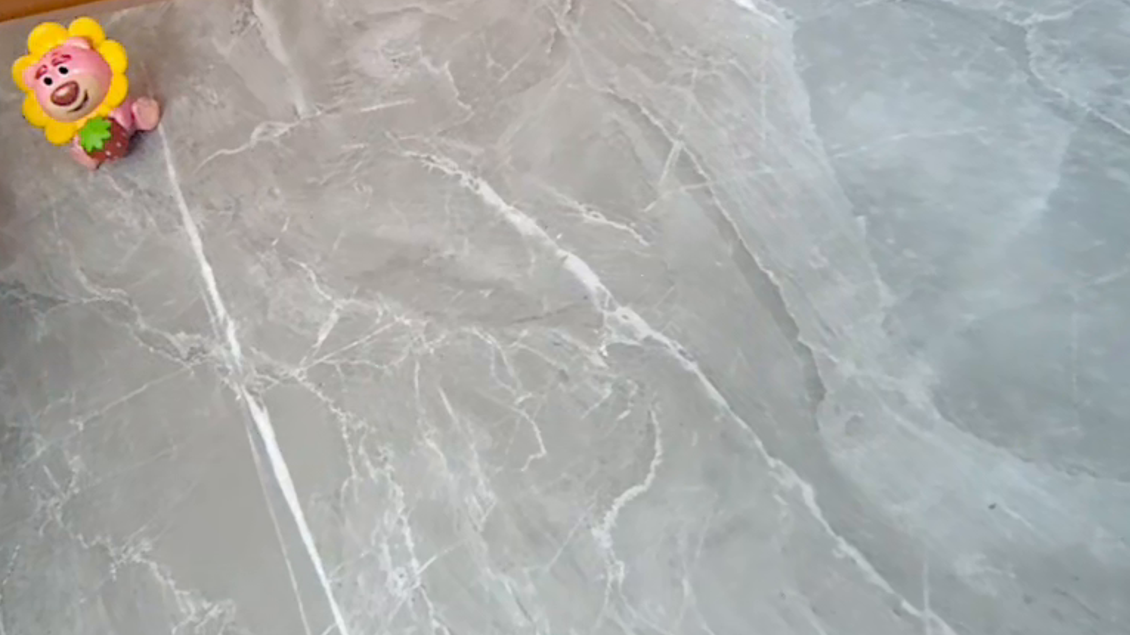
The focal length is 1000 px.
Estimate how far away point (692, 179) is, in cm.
35.8
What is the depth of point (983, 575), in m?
0.253
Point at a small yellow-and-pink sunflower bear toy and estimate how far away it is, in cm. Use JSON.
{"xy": [71, 73], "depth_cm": 48.4}
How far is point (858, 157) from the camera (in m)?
0.335
